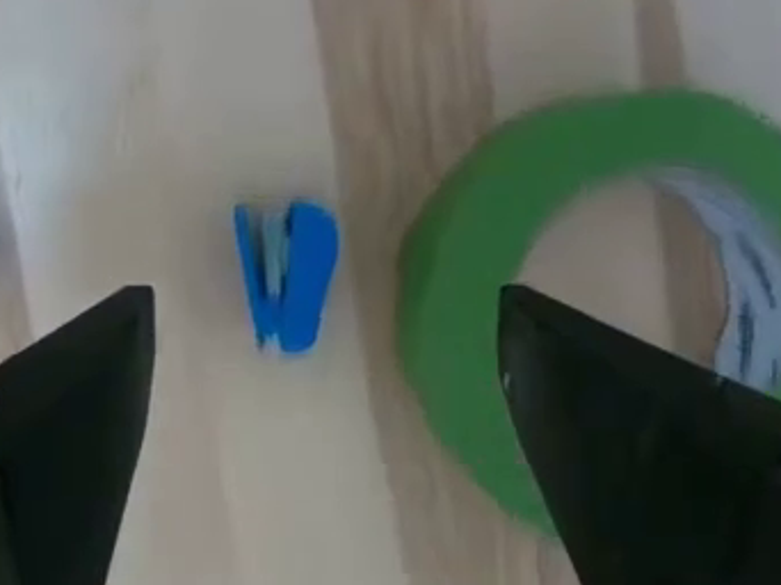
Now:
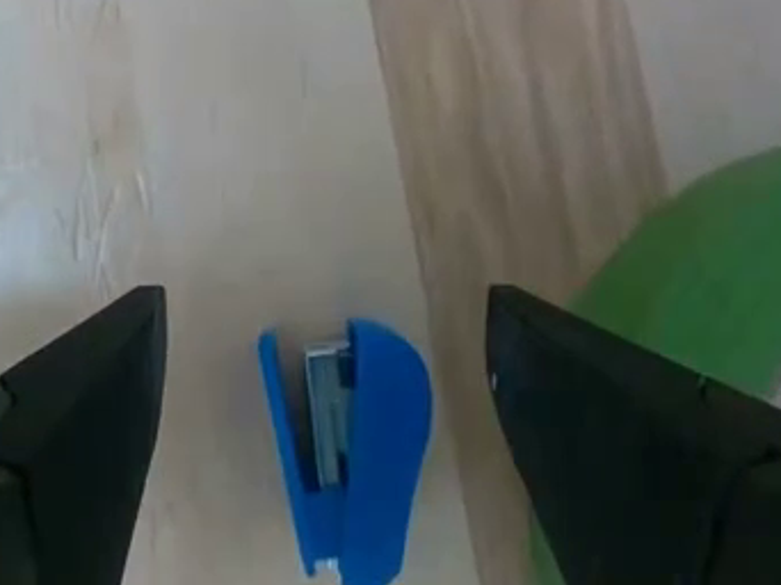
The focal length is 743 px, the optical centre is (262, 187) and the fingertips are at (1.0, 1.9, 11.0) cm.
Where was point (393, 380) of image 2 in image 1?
[316, 235]
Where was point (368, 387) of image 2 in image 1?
[300, 239]
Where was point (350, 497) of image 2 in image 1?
[286, 301]
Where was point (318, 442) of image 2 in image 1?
[269, 268]
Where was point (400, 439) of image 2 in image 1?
[317, 267]
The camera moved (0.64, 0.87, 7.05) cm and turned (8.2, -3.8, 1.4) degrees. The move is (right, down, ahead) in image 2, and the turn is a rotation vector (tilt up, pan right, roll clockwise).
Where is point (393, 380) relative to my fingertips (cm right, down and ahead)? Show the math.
Same point in image 1: (316, 235)
Lens distortion: small
With the camera's turn undone = (316, 235) rotated by (-8.2, 3.8, -1.4) degrees = (370, 342)
Shift in y = 342 - 380 = -38 px
Pixels from centre = 342 - 187 = 155 px
Depth = (focal length * move down - pixels from centre * move ahead) / shift = (743 * 0.87 - 155 * 7.05) / (-38) = (646.41 - 1092.75) / (-38) = -446.34 / (-38) = 11.7 cm
Right of the camera = (x - centre x) * depth / focal length = (393 - 262) * 11.7 / 743 = 2.1 cm
Down from the camera = (y - centre y) * depth / focal length = (380 - 187) * 11.7 / 743 = 3.0 cm
Offset = (right, down, depth) - fingertips = (2.1, 3.0, 11.7) - (1.0, 1.9, 11.0) = (1.1, 1.1, 0.7) cm
Between the fingers? maybe
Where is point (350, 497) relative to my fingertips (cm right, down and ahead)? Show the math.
Same point in image 1: (286, 301)
Lens distortion: small
With the camera's turn undone = (286, 301) rotated by (-8.2, 3.8, -1.4) degrees = (341, 413)
Shift in y = 413 - 497 = -84 px
Pixels from centre = 413 - 187 = 226 px
Depth = (focal length * move down - pixels from centre * move ahead) / shift = (743 * 0.87 - 226 * 7.05) / (-84) = (646.41 - 1593.3) / (-84) = -946.89 / (-84) = 11.3 cm
Right of the camera = (x - centre x) * depth / focal length = (350 - 262) * 11.3 / 743 = 1.3 cm
Down from the camera = (y - centre y) * depth / focal length = (497 - 187) * 11.3 / 743 = 4.7 cm
Offset = (right, down, depth) - fingertips = (1.3, 4.7, 11.3) - (1.0, 1.9, 11.0) = (0.3, 2.8, 0.3) cm
Between the fingers? no
